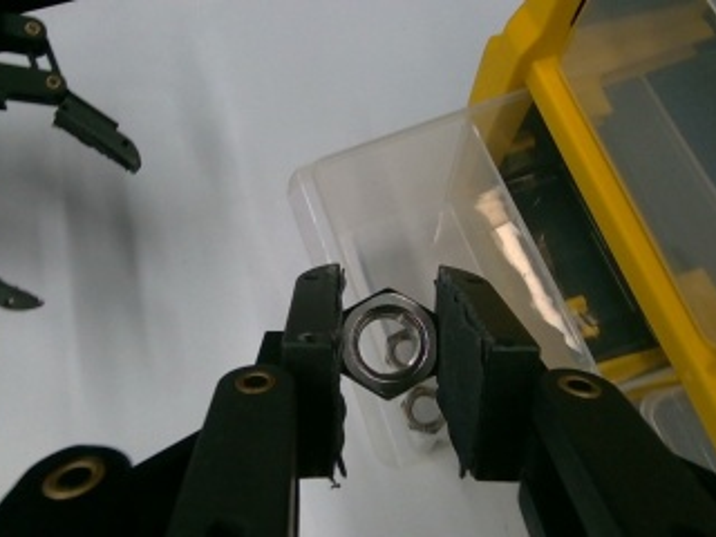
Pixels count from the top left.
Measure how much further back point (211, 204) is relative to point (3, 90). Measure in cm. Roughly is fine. 10
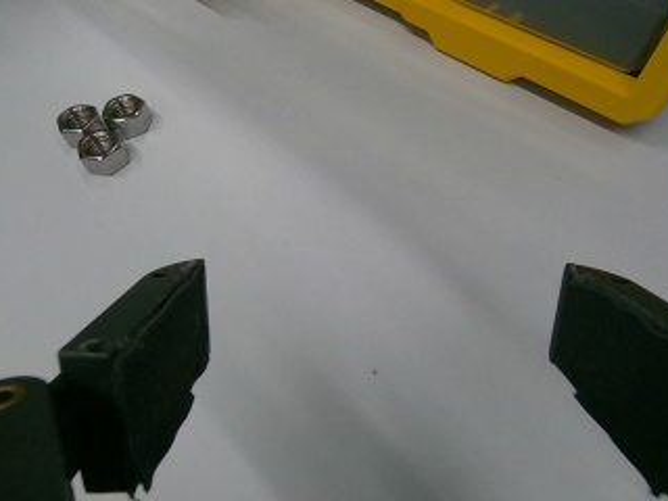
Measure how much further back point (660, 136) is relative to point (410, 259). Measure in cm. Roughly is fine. 4
